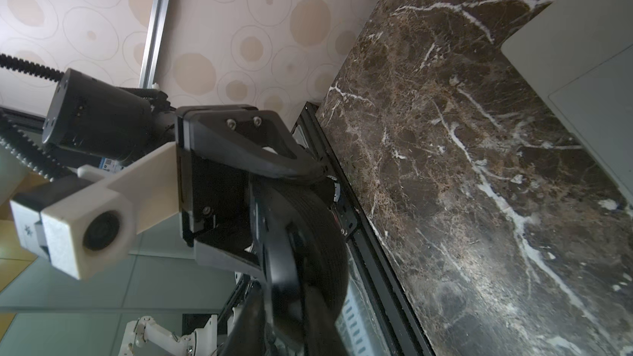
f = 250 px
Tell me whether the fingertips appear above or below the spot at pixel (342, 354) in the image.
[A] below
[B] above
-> [B]
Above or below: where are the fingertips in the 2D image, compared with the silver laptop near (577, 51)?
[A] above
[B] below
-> [B]
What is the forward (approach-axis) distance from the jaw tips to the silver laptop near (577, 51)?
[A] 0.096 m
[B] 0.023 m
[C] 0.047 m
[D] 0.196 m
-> [D]
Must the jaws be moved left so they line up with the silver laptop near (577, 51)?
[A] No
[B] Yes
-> [A]
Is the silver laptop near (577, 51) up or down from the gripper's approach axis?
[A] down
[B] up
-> [B]
